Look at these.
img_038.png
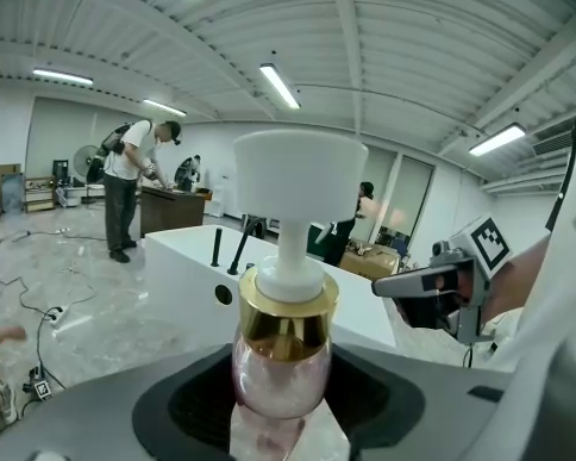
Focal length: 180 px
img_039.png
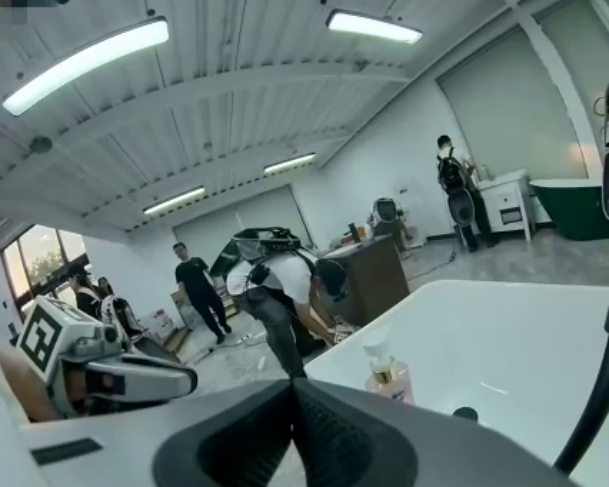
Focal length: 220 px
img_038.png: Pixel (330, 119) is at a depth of 3.71 metres.
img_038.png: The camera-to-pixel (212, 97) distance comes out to 3.64 metres.
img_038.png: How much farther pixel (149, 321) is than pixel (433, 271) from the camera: 0.74 metres.
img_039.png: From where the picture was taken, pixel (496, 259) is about 2.06 metres away.
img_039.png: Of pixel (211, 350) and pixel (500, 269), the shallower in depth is pixel (500, 269).
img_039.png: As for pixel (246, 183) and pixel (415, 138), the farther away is pixel (246, 183).
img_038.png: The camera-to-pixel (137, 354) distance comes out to 0.66 metres.
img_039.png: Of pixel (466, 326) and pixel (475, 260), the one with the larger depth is pixel (475, 260).
